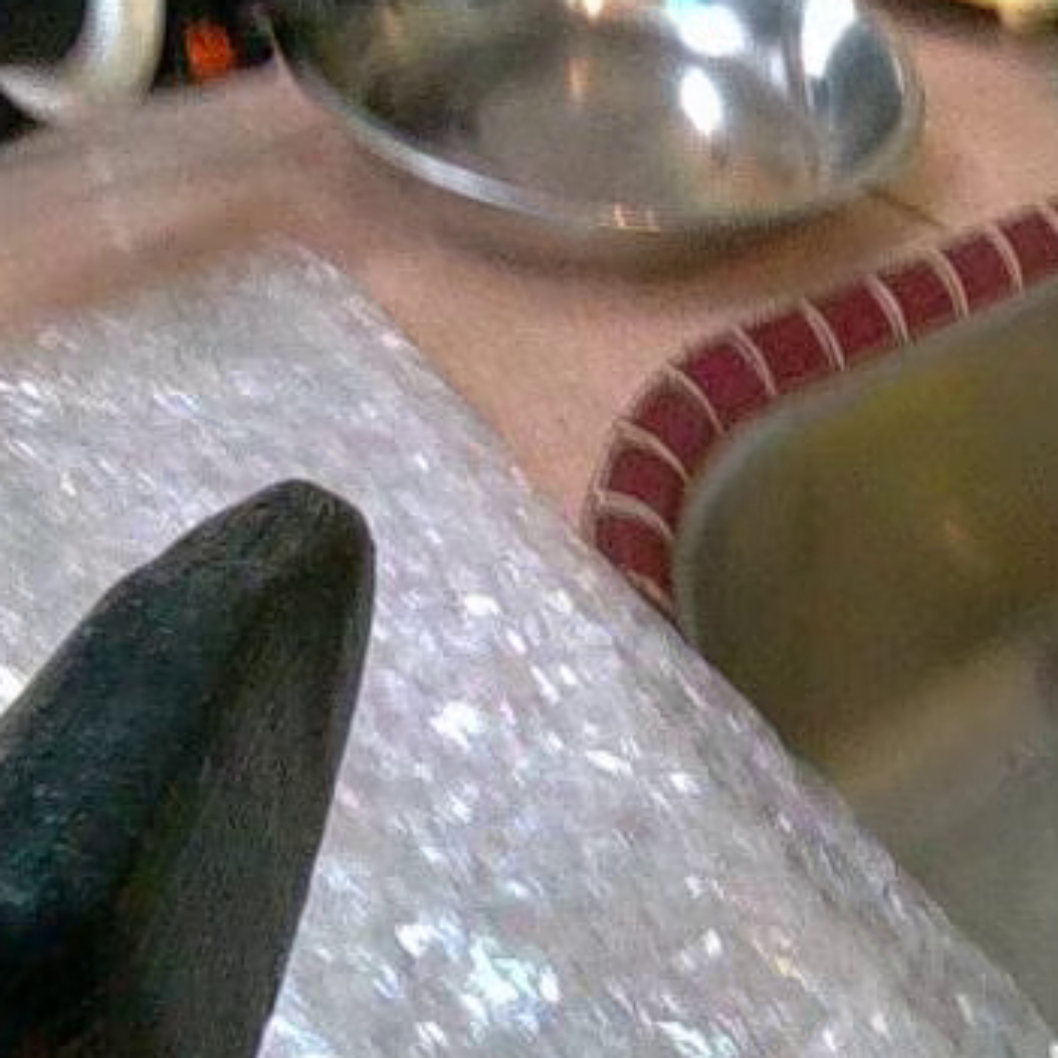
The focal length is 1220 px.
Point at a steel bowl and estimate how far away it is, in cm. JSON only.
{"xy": [637, 82], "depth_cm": 36.7}
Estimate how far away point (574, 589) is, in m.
0.18
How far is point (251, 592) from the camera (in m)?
0.08
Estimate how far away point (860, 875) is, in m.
0.14
